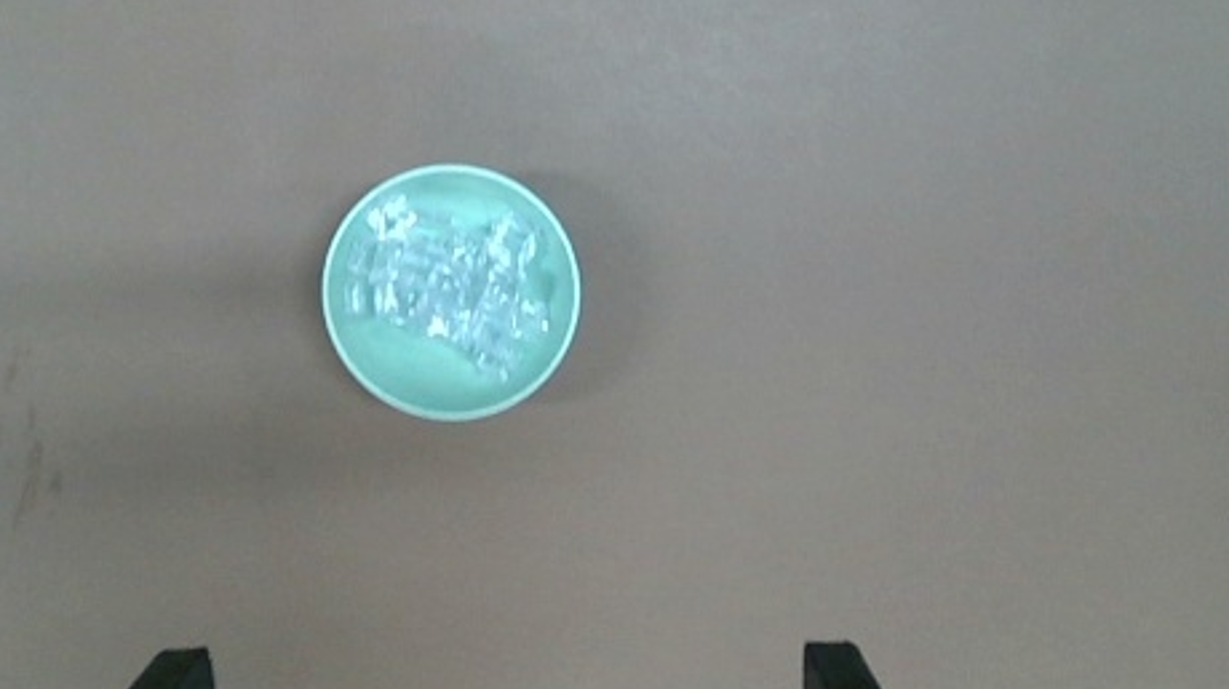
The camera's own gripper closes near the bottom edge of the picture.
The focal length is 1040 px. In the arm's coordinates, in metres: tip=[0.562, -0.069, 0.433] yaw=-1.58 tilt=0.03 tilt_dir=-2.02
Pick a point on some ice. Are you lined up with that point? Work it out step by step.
Ice: pixel (450, 289)
Spot straight below the gripper: (529, 302)
Offset right in the image ≈ -0.044 m
Offset up in the image ≈ 0.008 m
Image right, in the arm's axes = (cos(yaw), sin(yaw)) = (cos(-1.58), sin(-1.58)) = (-0.009, -1.000)
Image up, in the arm's axes = (-sin(yaw), cos(yaw)) = (1.000, -0.009)
Move = offset right × image right + offset up × image up = -0.044 × (-0.009, -1.000) + 0.008 × (1.000, -0.009) = (0.008, 0.044) m
New position = tip + move = (0.562, -0.069) + (0.008, 0.044) = (0.570, -0.025) m
Distance to move = √(0.008² + 0.044²) = 0.045 m
Lined up (within 0.02 m)? 0.045 ≥ 0.02, so no
